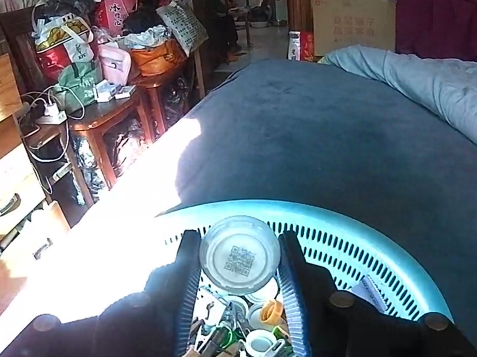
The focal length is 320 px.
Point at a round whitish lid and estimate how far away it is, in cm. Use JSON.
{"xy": [238, 250], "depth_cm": 11.0}
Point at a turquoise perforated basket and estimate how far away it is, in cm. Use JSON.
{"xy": [334, 241], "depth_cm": 33.6}
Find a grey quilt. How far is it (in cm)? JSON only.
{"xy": [319, 135], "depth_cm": 72.5}
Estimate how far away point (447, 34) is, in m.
1.244
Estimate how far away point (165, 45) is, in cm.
157.1
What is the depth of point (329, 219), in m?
0.345
